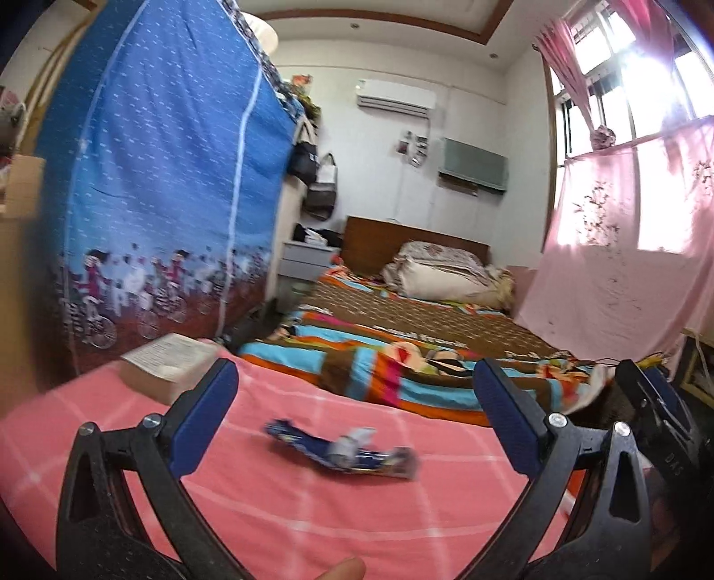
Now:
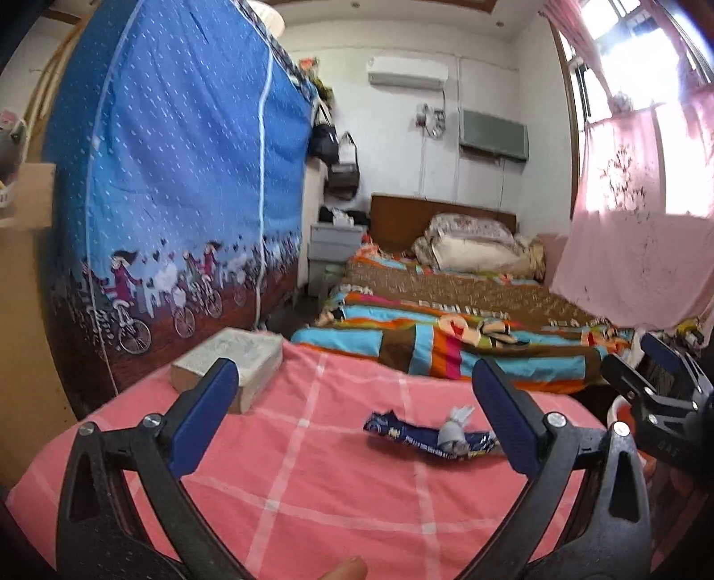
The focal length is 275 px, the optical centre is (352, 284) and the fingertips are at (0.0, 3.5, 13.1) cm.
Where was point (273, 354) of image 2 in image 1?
[206, 359]
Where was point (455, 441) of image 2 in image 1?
[341, 455]
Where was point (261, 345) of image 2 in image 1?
[198, 350]
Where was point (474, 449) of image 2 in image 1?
[363, 466]
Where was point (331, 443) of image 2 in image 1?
[238, 440]
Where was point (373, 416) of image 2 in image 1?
[275, 422]
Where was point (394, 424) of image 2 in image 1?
[292, 432]
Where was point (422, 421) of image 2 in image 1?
[324, 434]
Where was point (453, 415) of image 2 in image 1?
[352, 433]
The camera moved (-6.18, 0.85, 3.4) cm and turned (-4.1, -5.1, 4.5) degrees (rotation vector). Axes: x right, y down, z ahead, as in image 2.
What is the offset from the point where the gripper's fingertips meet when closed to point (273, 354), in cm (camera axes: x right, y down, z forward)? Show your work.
In image 1: (206, 359)
Lens distortion: too large to triangulate
Estimated depth ≈ 30.6 cm
Right of the camera ≈ -9.2 cm
Down from the camera ≈ 8.1 cm
Offset = (right, down, depth) - fingertips = (-9.2, 8.1, 30.6) - (0.0, 3.5, 13.1) = (-9.2, 4.6, 17.5) cm
If I closed now, would that point be between the fingertips? no
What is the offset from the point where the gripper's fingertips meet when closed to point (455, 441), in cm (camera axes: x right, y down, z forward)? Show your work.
In image 1: (341, 455)
Lens distortion: too large to triangulate
Estimated depth ≈ 18.6 cm
Right of the camera ≈ 8.5 cm
Down from the camera ≈ 12.8 cm
Offset = (right, down, depth) - fingertips = (8.5, 12.8, 18.6) - (0.0, 3.5, 13.1) = (8.5, 9.3, 5.5) cm
If I closed now, would that point be between the fingertips? no
